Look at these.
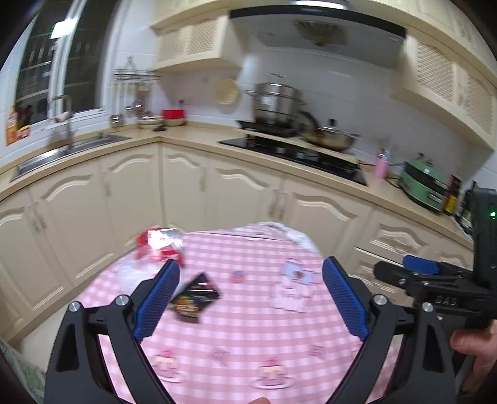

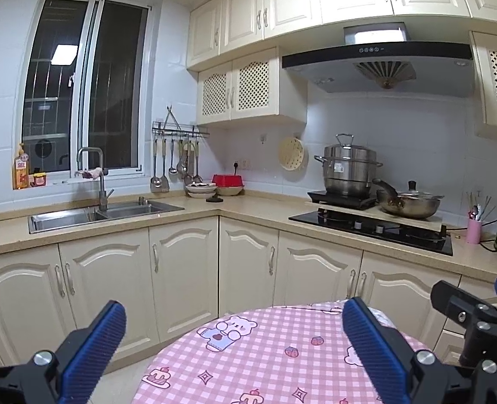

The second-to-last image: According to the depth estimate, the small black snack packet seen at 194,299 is eleven inches from the camera.
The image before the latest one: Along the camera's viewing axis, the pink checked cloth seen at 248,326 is ten inches out.
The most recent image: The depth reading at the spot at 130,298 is forty-three inches.
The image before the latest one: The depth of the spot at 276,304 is twelve inches.
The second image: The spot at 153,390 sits thirteen inches from the camera.
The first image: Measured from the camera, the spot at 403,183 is thirty-one inches away.
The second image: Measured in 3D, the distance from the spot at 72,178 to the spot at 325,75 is sixty-three inches.
